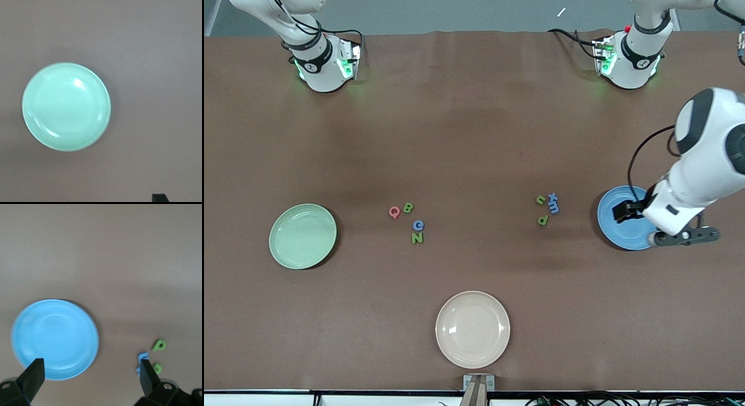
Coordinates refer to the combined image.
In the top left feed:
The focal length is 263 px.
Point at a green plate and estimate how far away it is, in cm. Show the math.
Location: (66, 108)
Endpoints: (34, 75), (98, 138)
Span in pixels = √((98 − 34)² + (138 − 75)²) = 90 px
Physical span ≈ 20.2 cm
Depth = focal length × physical span ÷ span in pixels = 263 × 20.2 ÷ 90 = 59.0 cm
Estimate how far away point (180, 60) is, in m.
0.598
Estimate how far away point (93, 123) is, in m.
0.606
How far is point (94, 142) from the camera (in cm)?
61.8
